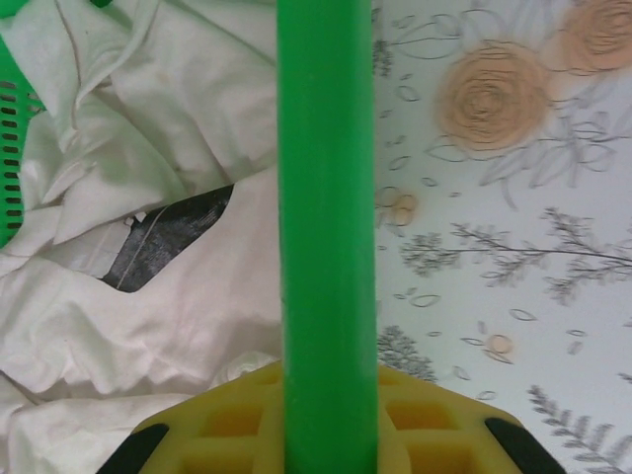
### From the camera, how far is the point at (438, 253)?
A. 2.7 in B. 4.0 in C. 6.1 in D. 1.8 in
C.

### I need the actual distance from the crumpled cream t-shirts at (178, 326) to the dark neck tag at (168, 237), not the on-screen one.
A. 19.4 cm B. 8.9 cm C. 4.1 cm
C.

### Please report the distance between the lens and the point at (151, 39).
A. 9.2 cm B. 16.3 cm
B.

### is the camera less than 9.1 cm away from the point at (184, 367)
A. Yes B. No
B.

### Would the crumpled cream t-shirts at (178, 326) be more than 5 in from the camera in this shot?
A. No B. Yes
B.

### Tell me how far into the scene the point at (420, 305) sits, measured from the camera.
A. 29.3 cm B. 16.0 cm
B.

